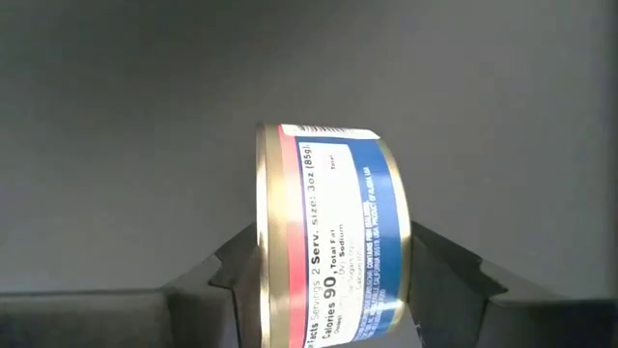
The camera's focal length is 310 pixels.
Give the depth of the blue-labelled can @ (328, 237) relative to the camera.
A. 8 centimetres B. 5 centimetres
A
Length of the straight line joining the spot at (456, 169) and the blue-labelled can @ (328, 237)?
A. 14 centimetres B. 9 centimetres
A
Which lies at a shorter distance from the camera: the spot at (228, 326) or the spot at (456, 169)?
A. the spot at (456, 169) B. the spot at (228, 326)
B
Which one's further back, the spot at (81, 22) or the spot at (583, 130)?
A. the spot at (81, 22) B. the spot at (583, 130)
B
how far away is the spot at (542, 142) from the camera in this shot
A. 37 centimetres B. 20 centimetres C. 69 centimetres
B
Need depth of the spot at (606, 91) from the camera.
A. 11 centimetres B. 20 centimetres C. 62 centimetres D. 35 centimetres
B
